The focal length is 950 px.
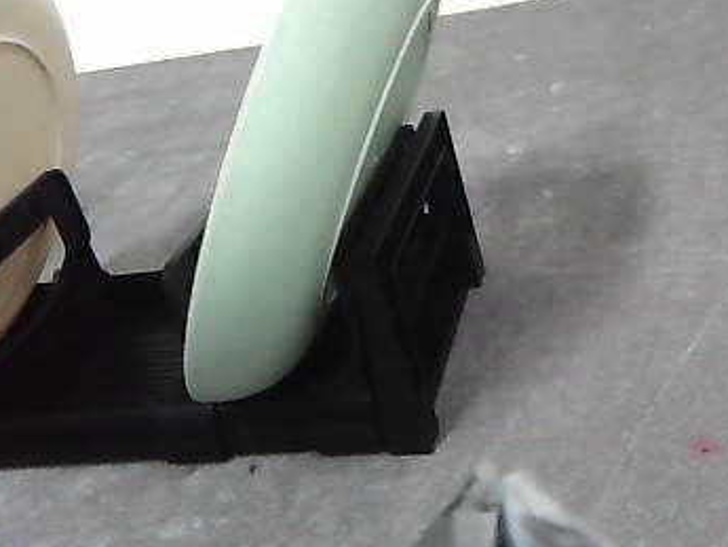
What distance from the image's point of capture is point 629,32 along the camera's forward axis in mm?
628

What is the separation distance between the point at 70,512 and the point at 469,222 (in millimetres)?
190

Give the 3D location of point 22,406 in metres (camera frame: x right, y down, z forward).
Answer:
(-0.135, 0.054, 0.405)

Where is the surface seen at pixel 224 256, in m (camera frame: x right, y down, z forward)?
(-0.035, -0.004, 0.254)

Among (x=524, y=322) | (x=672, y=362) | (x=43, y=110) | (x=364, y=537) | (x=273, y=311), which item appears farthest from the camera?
(x=43, y=110)

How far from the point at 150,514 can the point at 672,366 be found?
19.1cm

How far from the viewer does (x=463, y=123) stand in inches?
22.49

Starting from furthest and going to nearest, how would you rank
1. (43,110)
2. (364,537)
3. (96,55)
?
1. (96,55)
2. (43,110)
3. (364,537)

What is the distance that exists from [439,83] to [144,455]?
0.356 metres

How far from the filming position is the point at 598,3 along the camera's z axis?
698 millimetres

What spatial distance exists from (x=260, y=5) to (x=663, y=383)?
58.0 centimetres

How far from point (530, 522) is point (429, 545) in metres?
0.013

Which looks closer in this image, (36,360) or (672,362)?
(672,362)

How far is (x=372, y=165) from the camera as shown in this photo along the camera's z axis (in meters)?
0.303

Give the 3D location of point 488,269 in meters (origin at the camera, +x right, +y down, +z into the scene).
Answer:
(0.055, -0.002, 0.423)

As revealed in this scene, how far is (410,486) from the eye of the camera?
0.317 m

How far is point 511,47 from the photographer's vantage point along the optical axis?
2.172 feet

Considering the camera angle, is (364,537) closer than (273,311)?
No

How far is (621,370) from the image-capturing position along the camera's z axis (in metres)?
0.335

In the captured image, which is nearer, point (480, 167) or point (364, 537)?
point (364, 537)

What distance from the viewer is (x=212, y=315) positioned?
10.51 inches

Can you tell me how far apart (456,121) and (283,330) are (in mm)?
320

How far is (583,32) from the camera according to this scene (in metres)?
0.650
